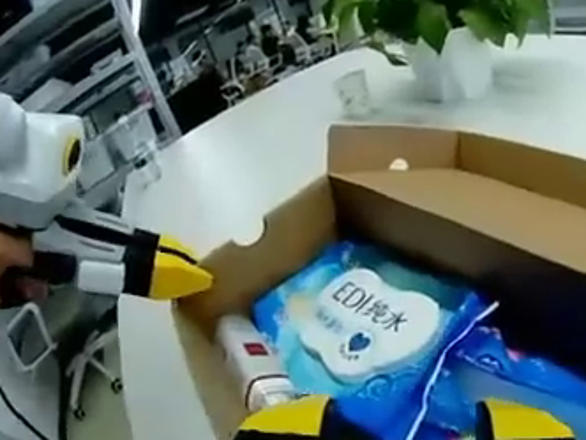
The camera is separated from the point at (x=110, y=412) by 147.4 cm.
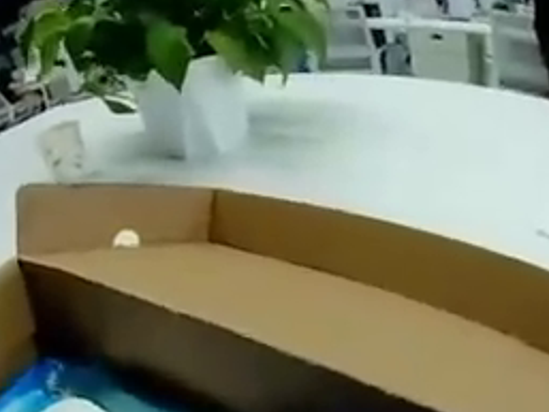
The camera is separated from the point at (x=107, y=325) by 16.6 cm.
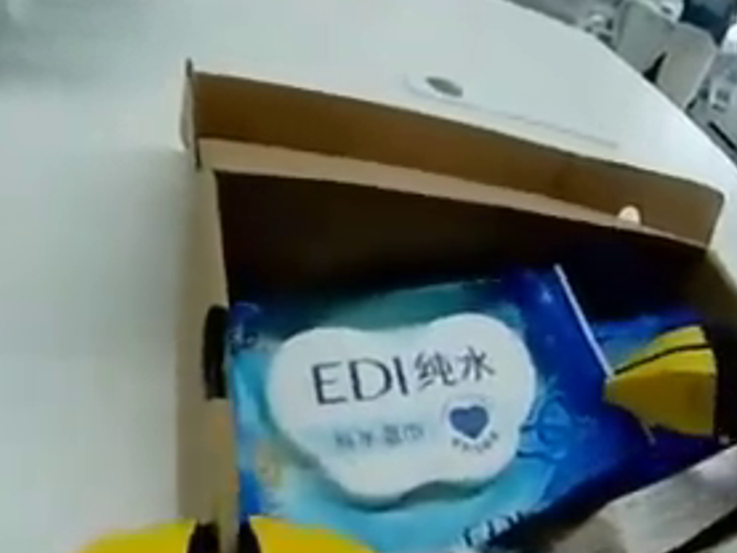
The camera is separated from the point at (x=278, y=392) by 20.6 cm.
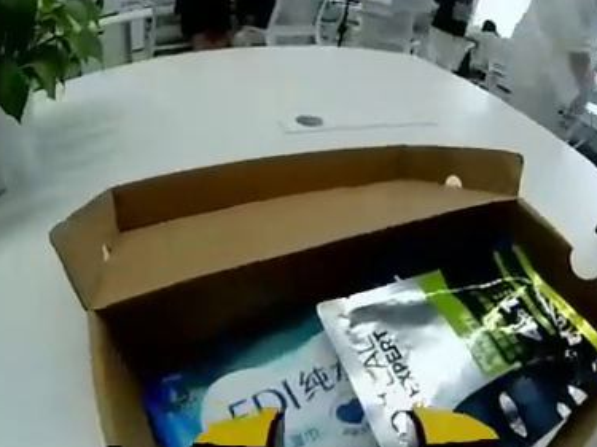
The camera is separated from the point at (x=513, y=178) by 23.3 cm.
